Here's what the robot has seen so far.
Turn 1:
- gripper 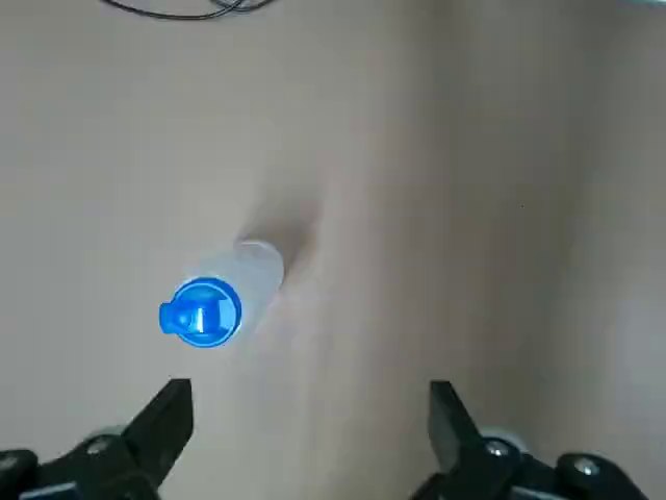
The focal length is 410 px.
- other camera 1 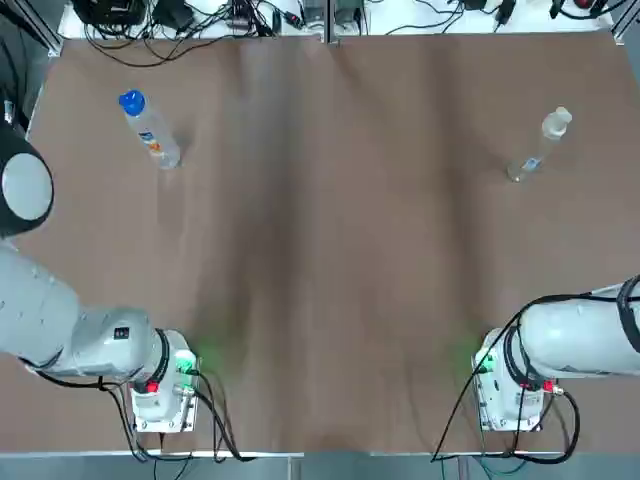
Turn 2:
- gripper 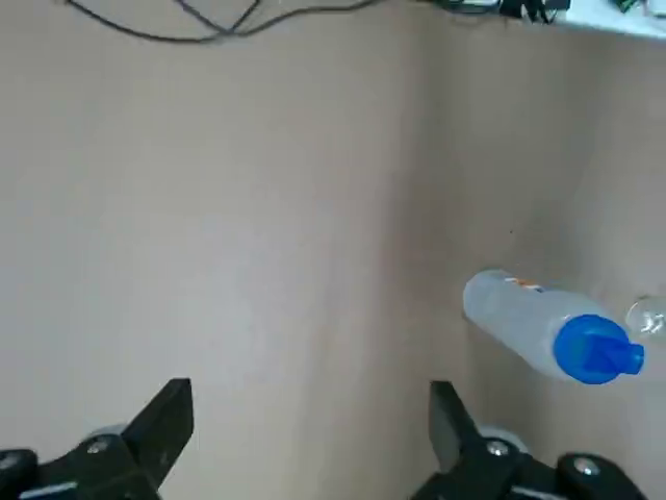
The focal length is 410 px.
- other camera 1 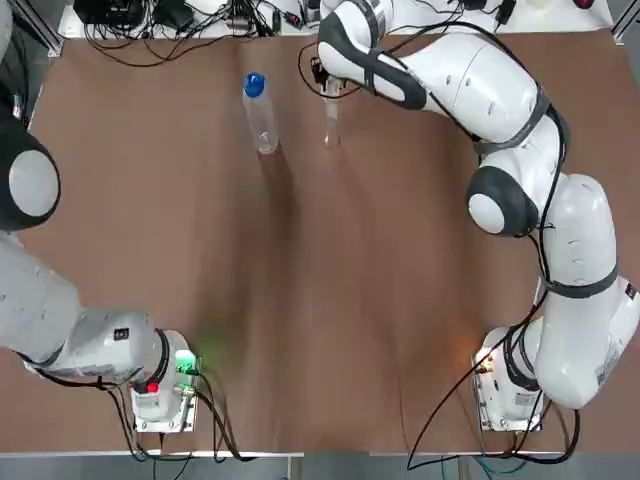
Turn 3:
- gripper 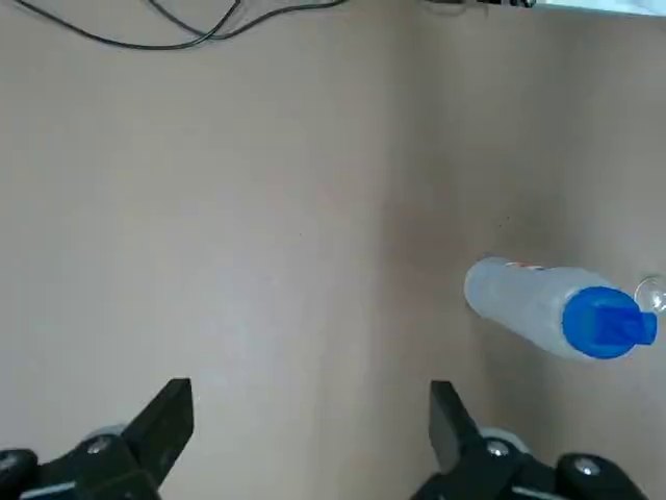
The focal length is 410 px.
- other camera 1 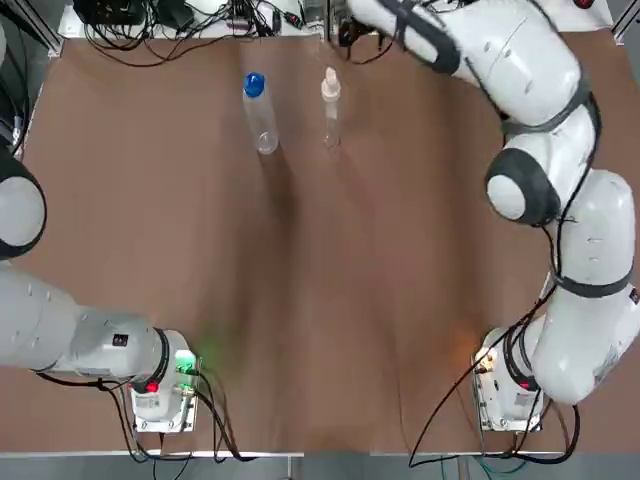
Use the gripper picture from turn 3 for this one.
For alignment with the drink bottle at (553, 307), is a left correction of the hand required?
No

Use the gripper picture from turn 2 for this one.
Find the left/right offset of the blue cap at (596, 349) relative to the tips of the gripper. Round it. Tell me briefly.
About 24 cm right.

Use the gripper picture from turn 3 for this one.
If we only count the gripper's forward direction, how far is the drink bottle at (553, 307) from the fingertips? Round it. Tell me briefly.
Looks like 22 cm.

